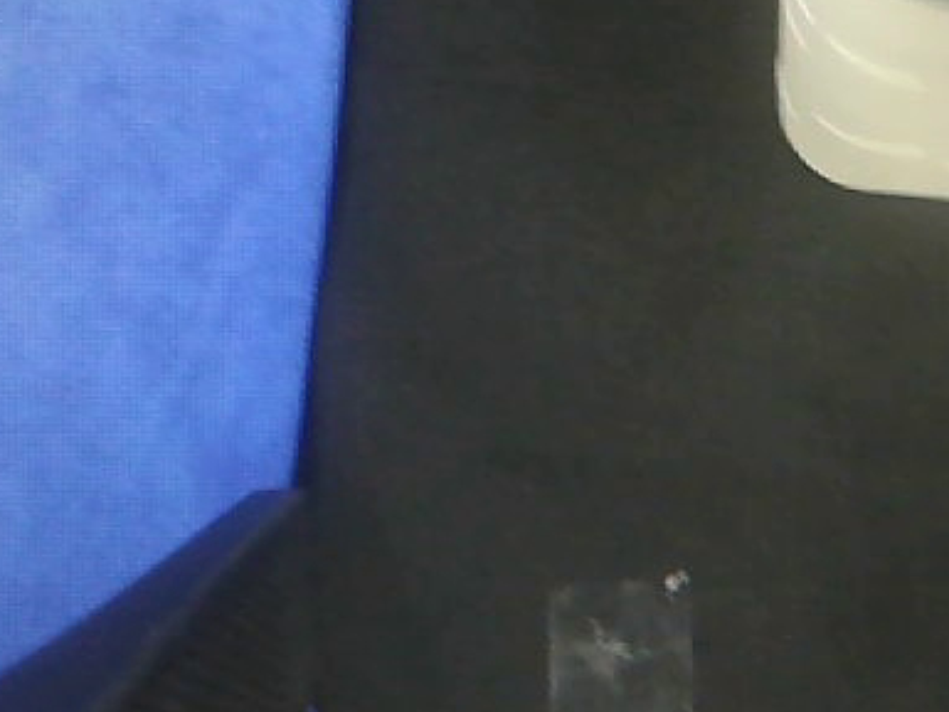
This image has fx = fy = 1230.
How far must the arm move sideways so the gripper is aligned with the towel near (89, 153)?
That's 19 centimeters to the left.

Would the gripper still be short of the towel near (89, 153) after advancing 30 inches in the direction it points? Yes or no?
No.

